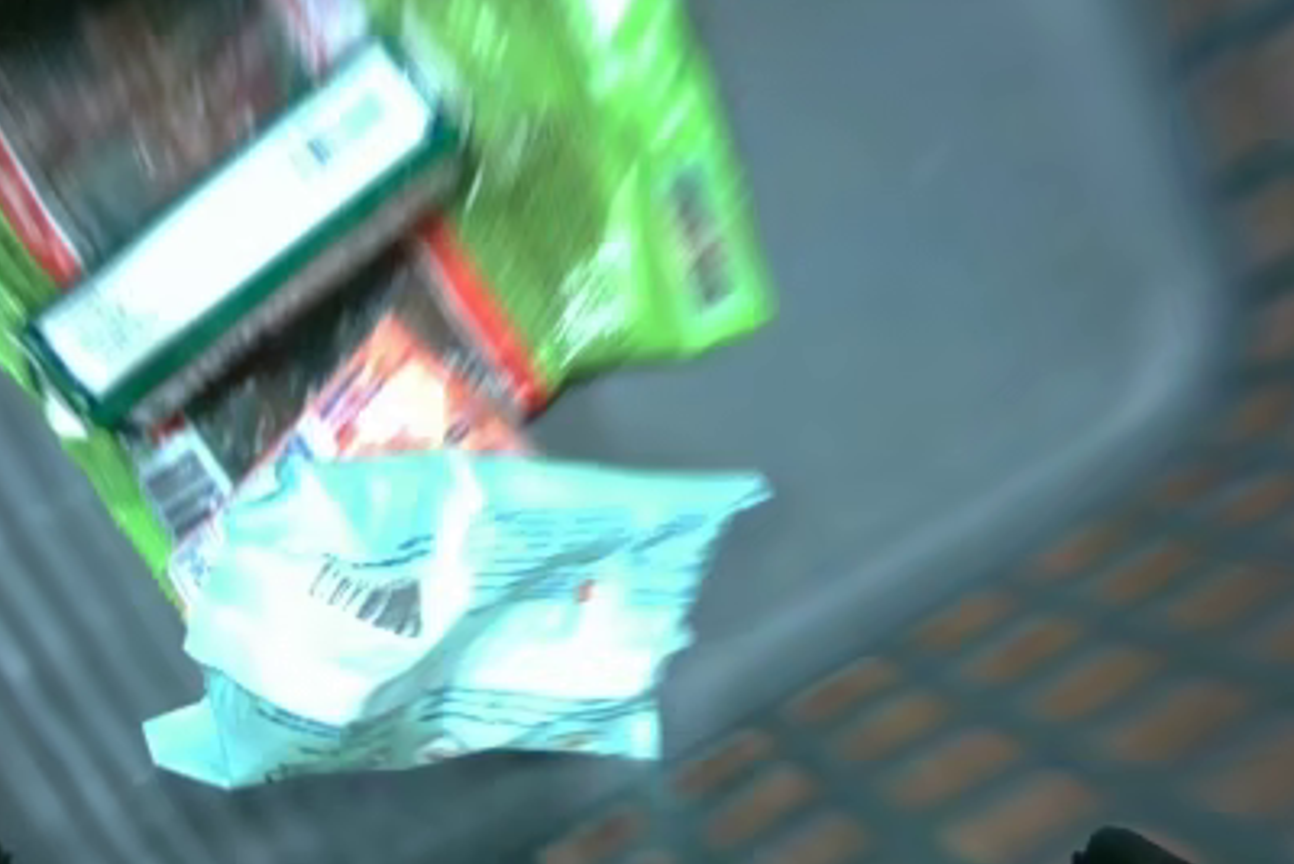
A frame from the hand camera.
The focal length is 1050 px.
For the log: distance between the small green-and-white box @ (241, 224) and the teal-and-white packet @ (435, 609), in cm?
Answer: Roughly 8.3 centimetres.
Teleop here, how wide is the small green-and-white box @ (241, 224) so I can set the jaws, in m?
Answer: Roughly 0.030 metres.
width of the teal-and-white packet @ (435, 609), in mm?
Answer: Roughly 68 millimetres.
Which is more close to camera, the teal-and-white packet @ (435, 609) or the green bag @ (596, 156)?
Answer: The teal-and-white packet.
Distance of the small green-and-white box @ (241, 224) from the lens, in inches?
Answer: Roughly 7.8 inches.
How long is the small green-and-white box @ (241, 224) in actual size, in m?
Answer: Roughly 0.089 metres.
